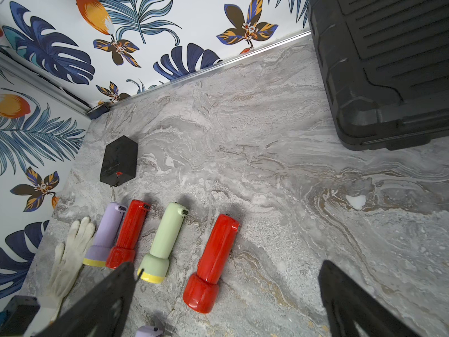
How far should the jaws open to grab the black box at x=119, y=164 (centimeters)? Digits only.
8

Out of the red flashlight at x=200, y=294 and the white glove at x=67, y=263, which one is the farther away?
white glove

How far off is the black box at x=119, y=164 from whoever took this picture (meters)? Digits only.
0.44

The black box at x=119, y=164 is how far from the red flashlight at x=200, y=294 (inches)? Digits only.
13

